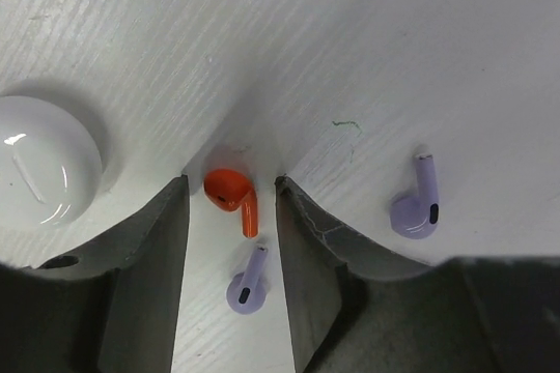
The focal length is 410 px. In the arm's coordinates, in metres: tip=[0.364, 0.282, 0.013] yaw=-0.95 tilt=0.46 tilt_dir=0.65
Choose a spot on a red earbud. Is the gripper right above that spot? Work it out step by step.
Red earbud: at (232, 194)
Where the gripper would land: (232, 184)
Offset right in the image ≈ 0.000 m
Offset up in the image ≈ -0.001 m
Image right, in the arm's axes = (cos(yaw), sin(yaw)) = (cos(-0.95), sin(-0.95)) = (0.582, -0.813)
Image up, in the arm's axes = (-sin(yaw), cos(yaw)) = (0.813, 0.582)
Move = offset right * image right + offset up * image up = 0.000 * (0.582, -0.813) + (-0.001) * (0.813, 0.582) = (-0.001, -0.001) m
Target = tip + move = (0.364, 0.282) + (-0.001, -0.001) = (0.363, 0.281) m
Distance to move = sqrt((-0.001)^2 + (-0.001)^2) = 0.001 m
Lined up (within 0.02 m)? 0.001 < 0.02, so yes
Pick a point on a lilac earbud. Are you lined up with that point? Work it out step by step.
Lilac earbud: at (248, 285)
Where the gripper would land: (232, 184)
Offset right in the image ≈ 0.006 m
Offset up in the image ≈ -0.041 m
Image right, in the arm's axes = (cos(yaw), sin(yaw)) = (cos(-0.95), sin(-0.95)) = (0.582, -0.813)
Image up, in the arm's axes = (-sin(yaw), cos(yaw)) = (0.813, 0.582)
Move = offset right * image right + offset up * image up = 0.006 * (0.582, -0.813) + (-0.041) * (0.813, 0.582) = (-0.030, -0.029) m
Target = tip + move = (0.364, 0.282) + (-0.030, -0.029) = (0.334, 0.253) m
Distance to move = sqrt((-0.030)^2 + (-0.029)^2) = 0.042 m
Lined up (within 0.02 m)? 0.042 >= 0.02, so no
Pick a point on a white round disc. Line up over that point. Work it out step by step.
White round disc: at (23, 161)
Where the gripper would land: (232, 184)
Offset right in the image ≈ -0.066 m
Offset up in the image ≈ 0.018 m
Image right, in the arm's axes = (cos(yaw), sin(yaw)) = (cos(-0.95), sin(-0.95)) = (0.582, -0.813)
Image up, in the arm's axes = (-sin(yaw), cos(yaw)) = (0.813, 0.582)
Move = offset right * image right + offset up * image up = -0.066 * (0.582, -0.813) + 0.018 * (0.813, 0.582) = (-0.024, 0.064) m
Target = tip + move = (0.364, 0.282) + (-0.024, 0.064) = (0.340, 0.346) m
Distance to move = sqrt((-0.024)^2 + 0.064^2) = 0.068 m
Already lined up (within 0.02 m)? 0.068 >= 0.02, so no
